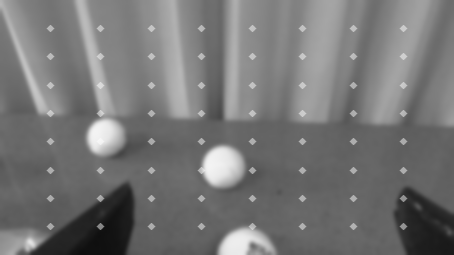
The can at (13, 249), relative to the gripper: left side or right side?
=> Hmm, left.
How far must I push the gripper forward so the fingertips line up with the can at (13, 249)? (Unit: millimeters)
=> 132 mm ahead.
